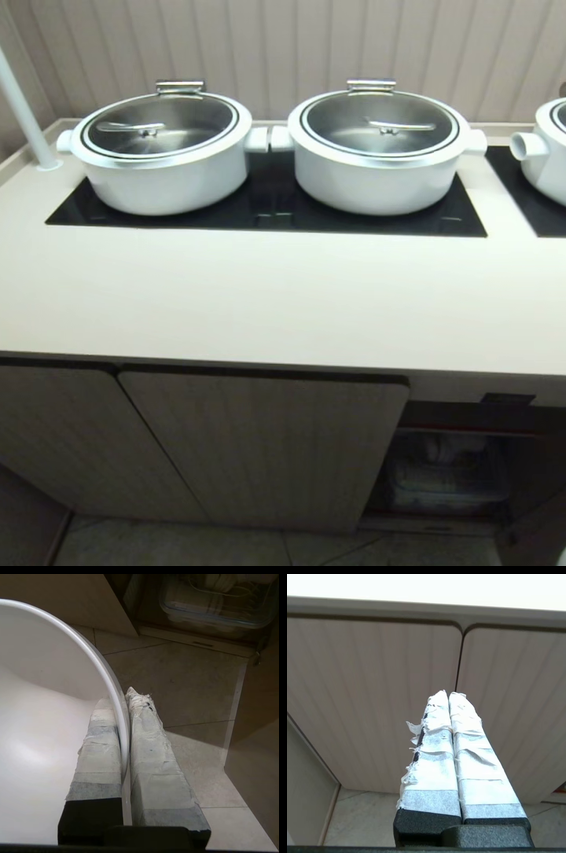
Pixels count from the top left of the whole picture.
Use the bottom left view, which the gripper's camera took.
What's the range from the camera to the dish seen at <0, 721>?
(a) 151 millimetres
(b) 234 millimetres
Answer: (a)
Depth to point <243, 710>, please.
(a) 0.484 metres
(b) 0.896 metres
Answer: (b)
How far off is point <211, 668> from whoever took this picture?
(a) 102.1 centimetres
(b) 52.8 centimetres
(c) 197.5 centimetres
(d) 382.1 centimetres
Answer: (a)
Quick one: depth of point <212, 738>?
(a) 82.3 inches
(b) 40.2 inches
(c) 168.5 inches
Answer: (b)
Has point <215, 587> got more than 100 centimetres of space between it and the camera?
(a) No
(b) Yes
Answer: (a)
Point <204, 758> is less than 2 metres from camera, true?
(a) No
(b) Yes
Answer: (b)
